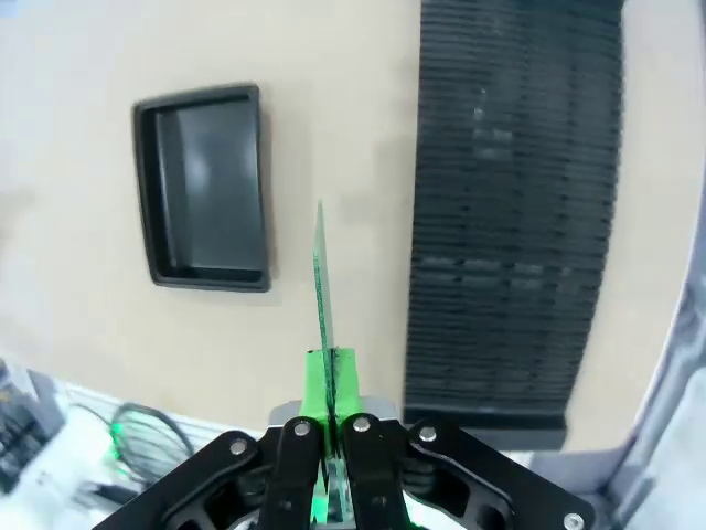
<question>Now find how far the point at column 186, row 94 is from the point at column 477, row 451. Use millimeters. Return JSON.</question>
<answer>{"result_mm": 353}</answer>
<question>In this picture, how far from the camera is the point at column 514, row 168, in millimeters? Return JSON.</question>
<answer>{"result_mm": 300}</answer>
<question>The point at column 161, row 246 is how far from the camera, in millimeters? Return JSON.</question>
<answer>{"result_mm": 382}</answer>
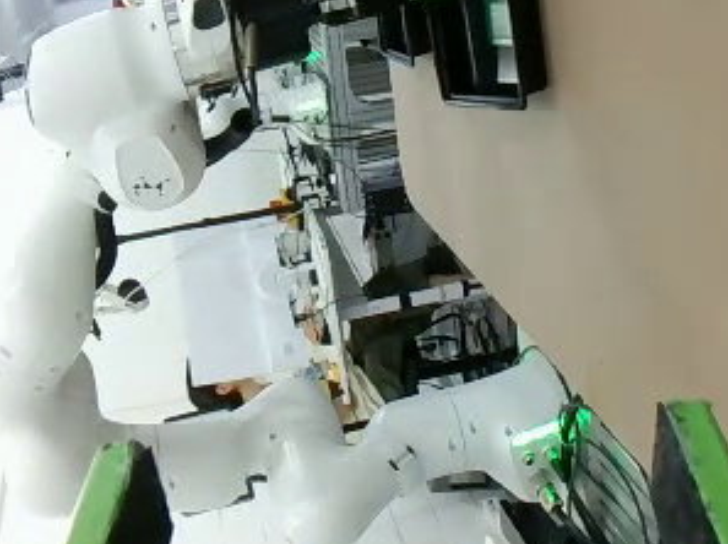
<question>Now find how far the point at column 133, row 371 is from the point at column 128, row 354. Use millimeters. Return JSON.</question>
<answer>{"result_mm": 71}</answer>
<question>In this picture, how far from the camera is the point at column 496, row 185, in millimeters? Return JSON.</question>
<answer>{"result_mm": 793}</answer>
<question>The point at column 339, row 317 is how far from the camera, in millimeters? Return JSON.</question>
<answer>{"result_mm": 2762}</answer>
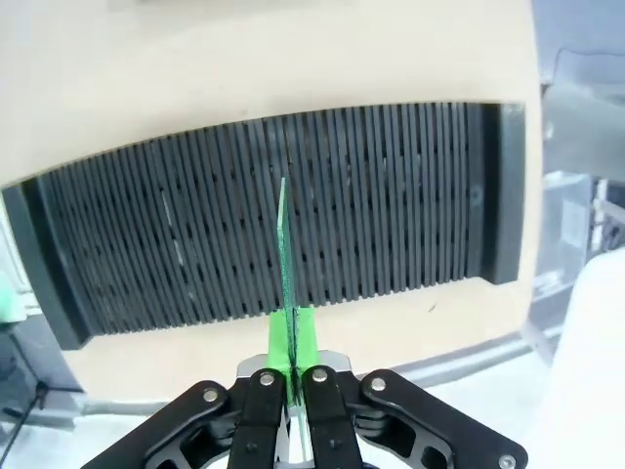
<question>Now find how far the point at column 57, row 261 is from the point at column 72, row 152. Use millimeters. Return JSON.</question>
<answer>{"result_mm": 104}</answer>
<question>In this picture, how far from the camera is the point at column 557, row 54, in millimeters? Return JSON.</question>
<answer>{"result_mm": 1085}</answer>
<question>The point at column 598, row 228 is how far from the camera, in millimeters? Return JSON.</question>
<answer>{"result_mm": 1373}</answer>
